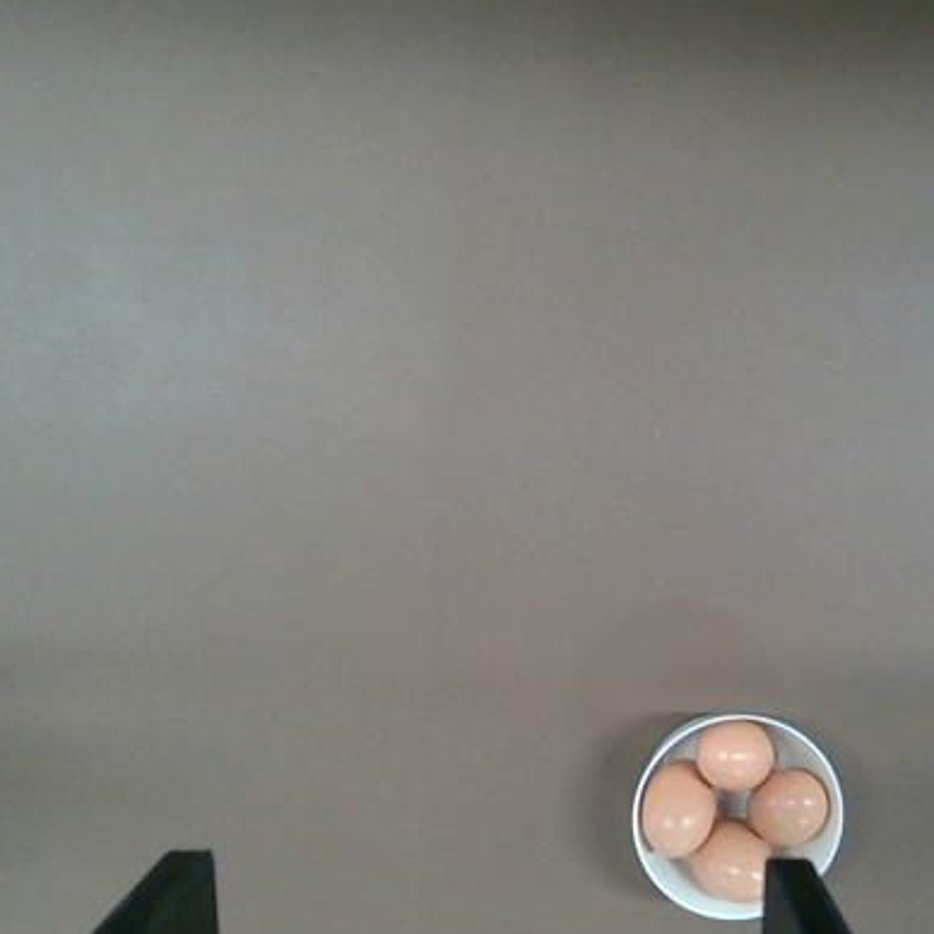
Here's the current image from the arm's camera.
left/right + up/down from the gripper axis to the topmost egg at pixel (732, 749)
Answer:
Right by 11.0 centimetres, down by 9.7 centimetres
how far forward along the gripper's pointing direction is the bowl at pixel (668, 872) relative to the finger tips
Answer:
34.6 centimetres
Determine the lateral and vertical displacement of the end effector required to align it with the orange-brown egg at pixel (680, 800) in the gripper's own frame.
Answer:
Right by 8.1 centimetres, down by 12.6 centimetres
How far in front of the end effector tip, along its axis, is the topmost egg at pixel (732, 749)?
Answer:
34.0 centimetres
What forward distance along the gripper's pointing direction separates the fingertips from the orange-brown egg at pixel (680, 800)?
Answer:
34.0 centimetres
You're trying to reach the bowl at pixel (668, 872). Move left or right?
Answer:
Right
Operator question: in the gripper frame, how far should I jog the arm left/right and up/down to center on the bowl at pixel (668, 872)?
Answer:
Right by 7.6 centimetres, down by 17.1 centimetres
